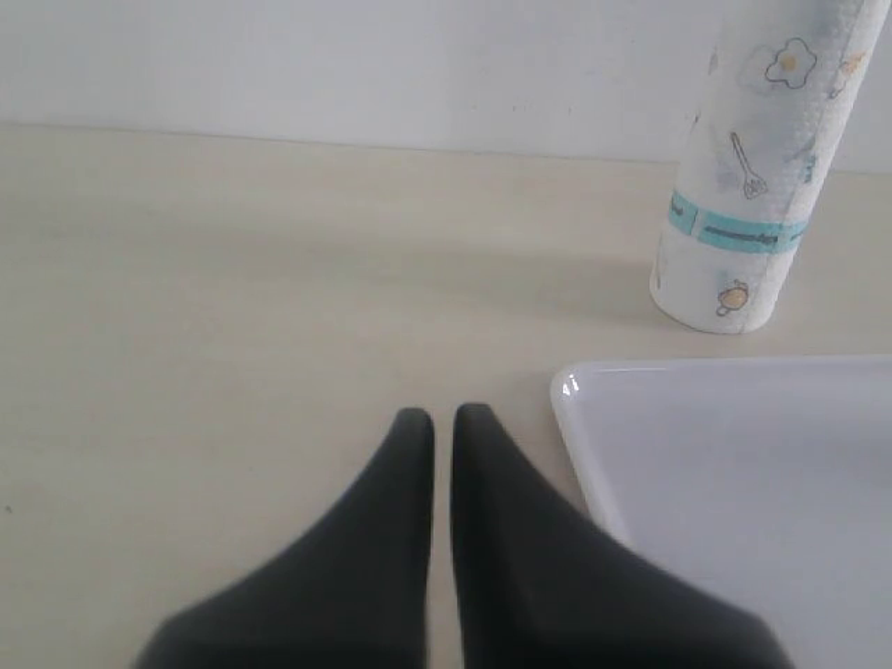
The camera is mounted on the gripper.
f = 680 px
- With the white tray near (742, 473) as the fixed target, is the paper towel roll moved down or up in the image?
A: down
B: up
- A
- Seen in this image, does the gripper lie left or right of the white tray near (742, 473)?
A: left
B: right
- A
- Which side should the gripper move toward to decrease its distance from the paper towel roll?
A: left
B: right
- B
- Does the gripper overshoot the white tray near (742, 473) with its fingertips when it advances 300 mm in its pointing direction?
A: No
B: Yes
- B
